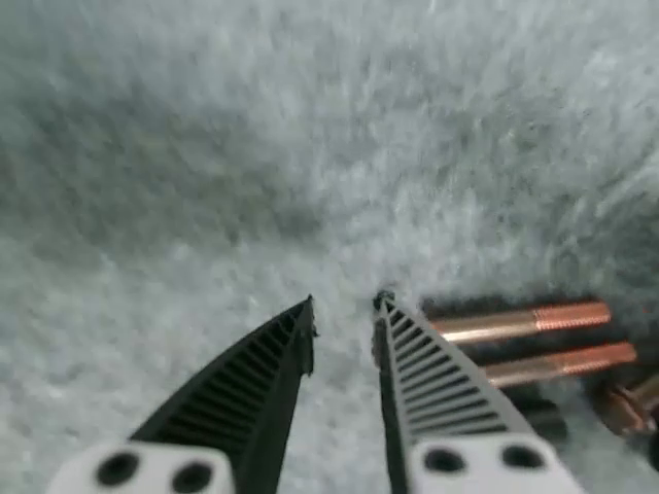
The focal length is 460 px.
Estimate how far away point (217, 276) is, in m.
0.152
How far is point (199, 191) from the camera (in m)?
0.151
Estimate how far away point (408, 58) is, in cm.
15.6
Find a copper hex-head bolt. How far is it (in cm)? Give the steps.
Pixel: (625, 409)
Edges: (625, 387), (631, 432)
Span in the image = √((631 − 625)² + (432 − 387)²) = 45 px
Real span ≈ 1.4 cm
Depth = focal length × real span / span in the image = 460 × 1.4 / 45 = 14.3 cm
